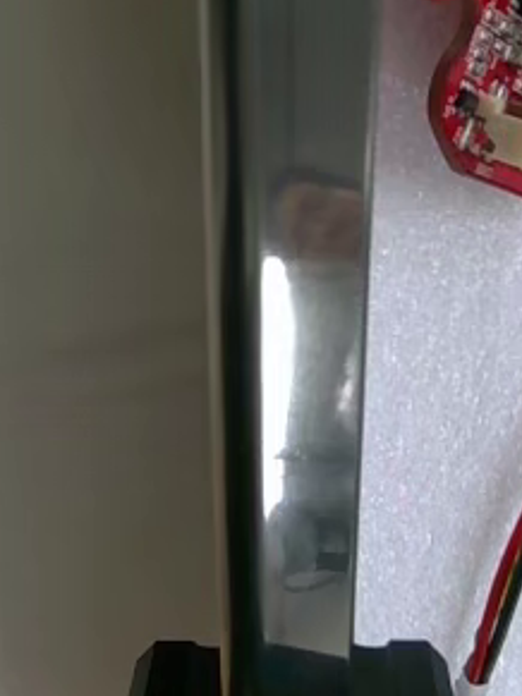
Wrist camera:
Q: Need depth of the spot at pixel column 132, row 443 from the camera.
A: Maybe 6.2 in.
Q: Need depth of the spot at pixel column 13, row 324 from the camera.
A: Maybe 5.4 in.
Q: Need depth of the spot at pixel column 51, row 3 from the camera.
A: Maybe 4.6 in.
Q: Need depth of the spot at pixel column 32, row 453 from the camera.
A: Maybe 5.9 in.
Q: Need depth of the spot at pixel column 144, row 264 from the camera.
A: Maybe 5.6 in.
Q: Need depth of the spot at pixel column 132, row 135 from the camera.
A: Maybe 5.2 in.
